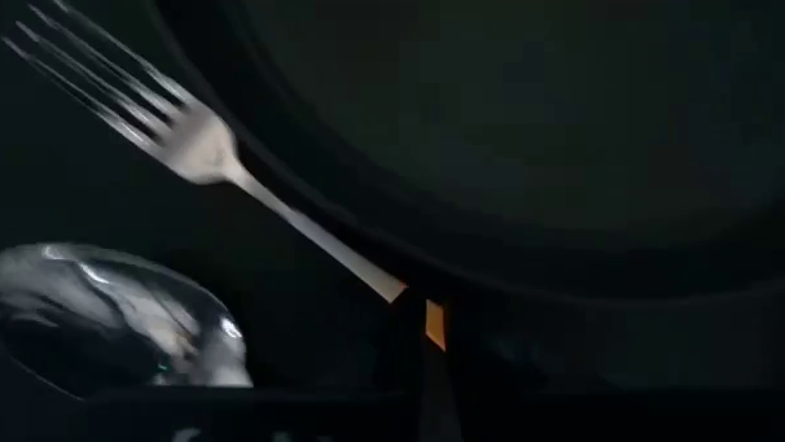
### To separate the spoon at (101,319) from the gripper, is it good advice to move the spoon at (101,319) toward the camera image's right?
No.

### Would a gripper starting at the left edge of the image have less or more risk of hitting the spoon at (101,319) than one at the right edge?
More.

